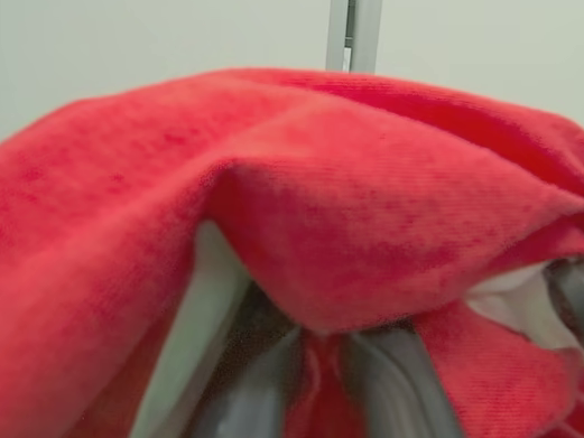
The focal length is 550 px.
**Question:** Work out how far the surface at [305, 57] is from the camera's viewpoint. Report lengths in centimeters.
**Answer:** around 78.2 cm

**Question:** Quick check: how far is the surface at [305, 57] from the surface at [548, 68] in centimeters?
**Answer:** around 49.1 cm

**Question:** In this picture, how far from the camera is the surface at [548, 78] in centimeters?
**Answer:** around 98.5 cm

**Question:** Please report the distance between the lens and the surface at [552, 83]. Report lengths in centimeters.
**Answer:** around 99.1 cm

